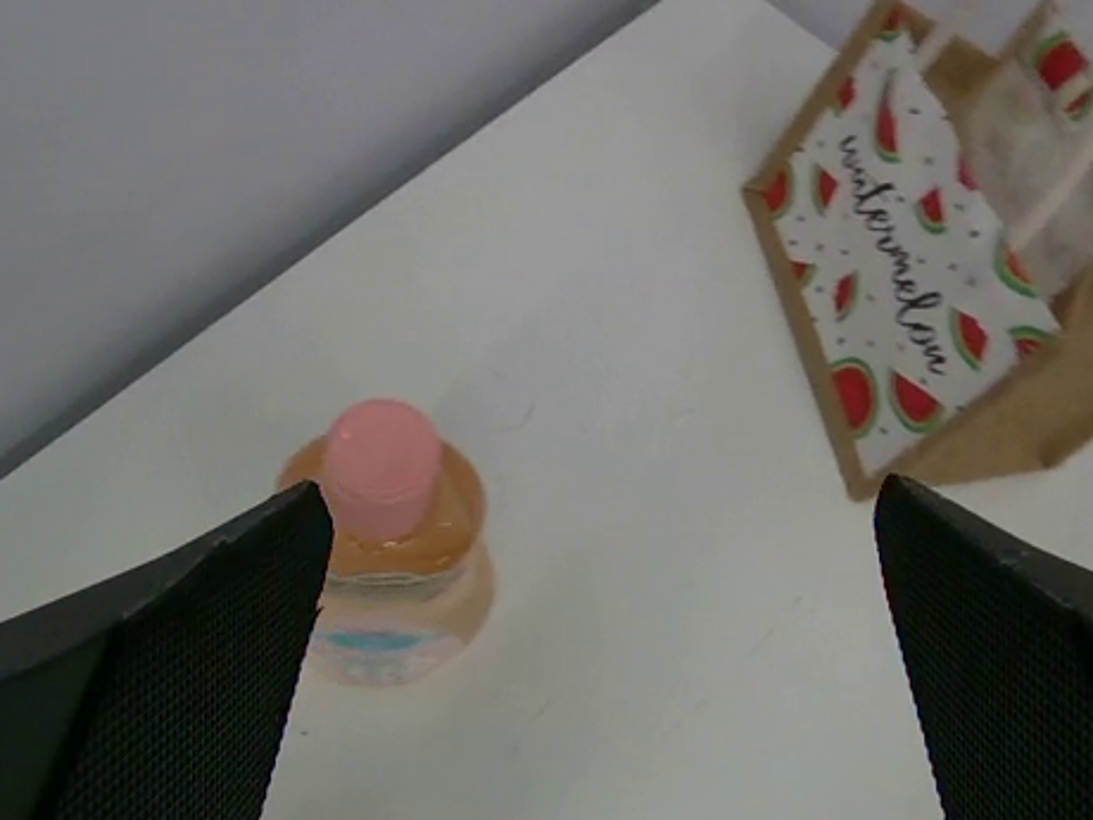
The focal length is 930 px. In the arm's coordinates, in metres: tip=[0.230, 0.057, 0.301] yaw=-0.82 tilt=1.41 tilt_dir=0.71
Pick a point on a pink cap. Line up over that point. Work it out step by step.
Pink cap: at (378, 476)
Going straight down, the gripper lands at: (458, 765)
Gap right in the image ≈ -0.039 m
Gap up in the image ≈ 0.042 m
Image right, in the arm's axes = (cos(yaw), sin(yaw)) = (cos(-0.82), sin(-0.82)) = (0.682, -0.731)
Image up, in the arm's axes = (-sin(yaw), cos(yaw)) = (0.731, 0.682)
Move = gap right × image right + gap up × image up = -0.039 × (0.682, -0.731) + 0.042 × (0.731, 0.682) = (0.004, 0.057) m
New position = tip + move = (0.230, 0.057) + (0.004, 0.057) = (0.234, 0.114) m
Length of the move = √(0.004² + 0.057²) = 0.057 m
Lined up to begin with (within 0.02 m)? 0.057 ≥ 0.02, so no
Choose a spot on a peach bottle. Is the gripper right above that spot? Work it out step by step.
Peach bottle: at (409, 571)
Going straight down, the gripper lands at: (458, 765)
Gap right in the image ≈ -0.029 m
Gap up in the image ≈ 0.029 m
Image right, in the arm's axes = (cos(yaw), sin(yaw)) = (cos(-0.82), sin(-0.82)) = (0.682, -0.731)
Image up, in the arm's axes = (-sin(yaw), cos(yaw)) = (0.731, 0.682)
Move = gap right × image right + gap up × image up = -0.029 × (0.682, -0.731) + 0.029 × (0.731, 0.682) = (0.001, 0.041) m
New position = tip + move = (0.230, 0.057) + (0.001, 0.041) = (0.231, 0.098) m
Length of the move = √(0.001² + 0.041²) = 0.041 m
Lined up (within 0.02 m)? 0.041 ≥ 0.02, so no
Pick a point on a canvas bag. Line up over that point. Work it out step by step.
Canvas bag: at (811, 248)
Going straight down, the gripper lands at: (458, 765)
Gap right in the image ≈ 0.183 m
Gap up in the image ≈ 0.284 m
Image right, in the arm's axes = (cos(yaw), sin(yaw)) = (cos(-0.82), sin(-0.82)) = (0.682, -0.731)
Image up, in the arm's axes = (-sin(yaw), cos(yaw)) = (0.731, 0.682)
Move = gap right × image right + gap up × image up = 0.183 × (0.682, -0.731) + 0.284 × (0.731, 0.682) = (0.332, 0.060) m
New position = tip + move = (0.230, 0.057) + (0.332, 0.060) = (0.562, 0.117) m
Length of the move = √(0.332² + 0.060²) = 0.337 m
Lined up to begin with (within 0.02 m)? 0.337 ≥ 0.02, so no
